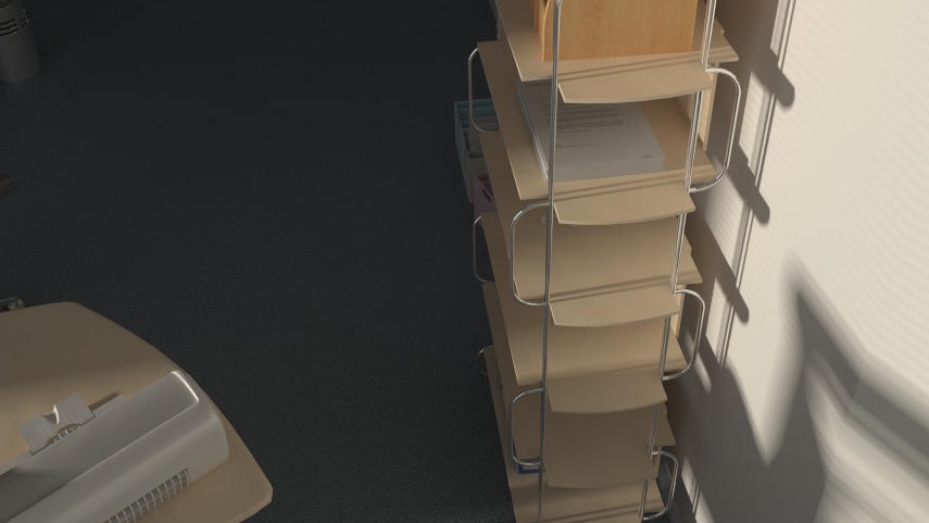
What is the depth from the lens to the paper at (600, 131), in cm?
183.9
